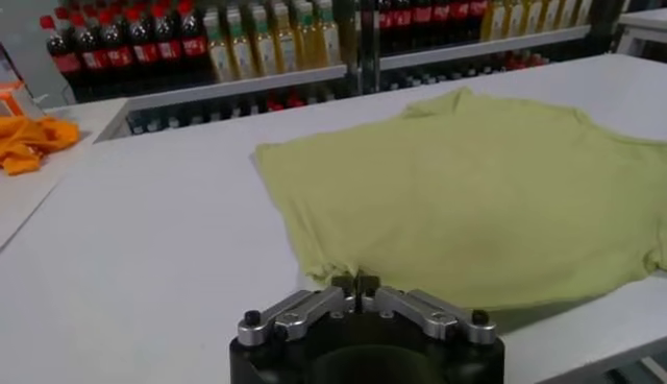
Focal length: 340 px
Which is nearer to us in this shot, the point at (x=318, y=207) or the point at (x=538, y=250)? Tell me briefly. I'd say the point at (x=538, y=250).
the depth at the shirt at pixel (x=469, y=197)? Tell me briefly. Estimated at 0.399 m.
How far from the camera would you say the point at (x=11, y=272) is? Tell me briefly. The depth is 0.367 m.
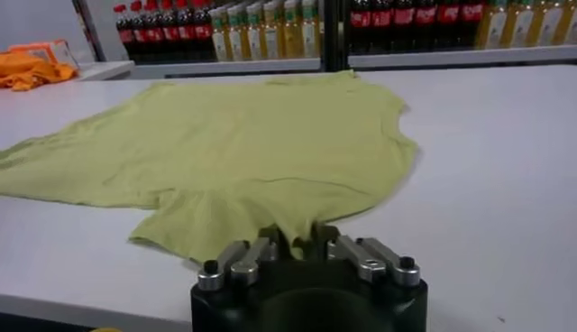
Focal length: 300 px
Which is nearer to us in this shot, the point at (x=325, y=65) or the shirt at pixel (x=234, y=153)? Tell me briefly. I'd say the shirt at pixel (x=234, y=153).
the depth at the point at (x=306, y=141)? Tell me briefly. Estimated at 0.383 m.
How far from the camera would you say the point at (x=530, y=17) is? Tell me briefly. The depth is 0.935 m.
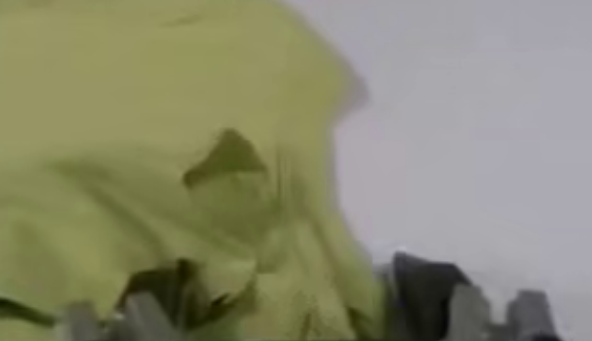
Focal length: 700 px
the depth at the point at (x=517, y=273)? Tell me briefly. Estimated at 0.242 m.
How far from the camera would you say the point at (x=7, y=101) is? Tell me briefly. The depth is 0.340 m.
